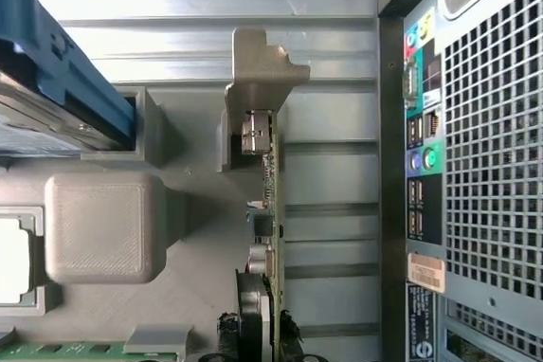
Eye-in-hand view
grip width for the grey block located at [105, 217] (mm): 30
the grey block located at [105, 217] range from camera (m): 0.09
